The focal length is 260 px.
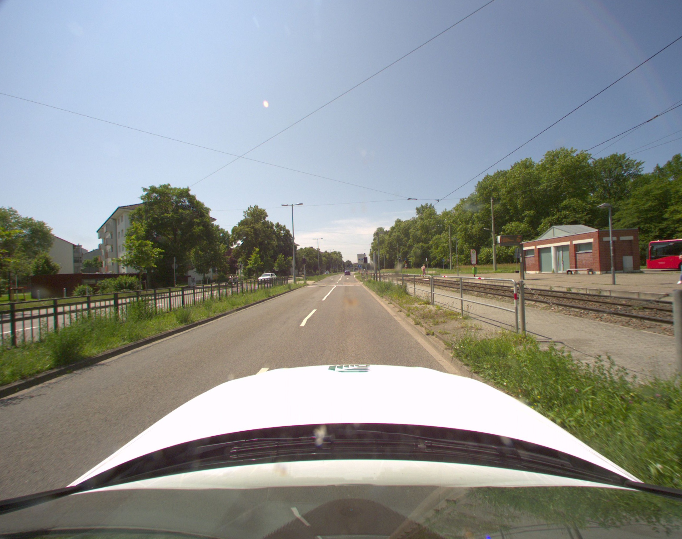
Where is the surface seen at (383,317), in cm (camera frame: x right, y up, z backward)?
(117, -152, -790)

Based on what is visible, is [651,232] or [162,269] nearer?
[162,269]

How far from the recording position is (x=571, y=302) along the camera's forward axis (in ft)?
30.2

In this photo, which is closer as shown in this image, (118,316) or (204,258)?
(118,316)

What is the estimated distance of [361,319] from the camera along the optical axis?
7.61 m

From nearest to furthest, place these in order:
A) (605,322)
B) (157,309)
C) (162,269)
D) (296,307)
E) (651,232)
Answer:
(605,322) → (157,309) → (296,307) → (162,269) → (651,232)

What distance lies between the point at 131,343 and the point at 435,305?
7.77 metres

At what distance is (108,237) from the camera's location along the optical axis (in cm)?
5460

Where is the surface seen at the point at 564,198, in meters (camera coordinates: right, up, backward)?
(41.78, 13.04, -48.75)

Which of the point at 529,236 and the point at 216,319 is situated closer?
the point at 216,319

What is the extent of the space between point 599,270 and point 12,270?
155 ft

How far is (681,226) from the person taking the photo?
30481 millimetres

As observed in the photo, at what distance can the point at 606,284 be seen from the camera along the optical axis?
1232cm

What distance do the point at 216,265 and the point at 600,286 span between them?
165ft

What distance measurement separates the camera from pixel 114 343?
503cm

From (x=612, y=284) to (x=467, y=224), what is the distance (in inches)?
2379

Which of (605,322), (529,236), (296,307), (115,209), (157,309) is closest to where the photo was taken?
(605,322)

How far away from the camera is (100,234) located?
57761 millimetres

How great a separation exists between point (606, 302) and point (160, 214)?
132 ft

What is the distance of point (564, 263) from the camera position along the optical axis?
74.0 feet

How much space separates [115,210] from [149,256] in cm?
3659

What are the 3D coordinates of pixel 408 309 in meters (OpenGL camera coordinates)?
(1.91, -1.26, -7.77)

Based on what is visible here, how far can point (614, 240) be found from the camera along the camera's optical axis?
19224mm
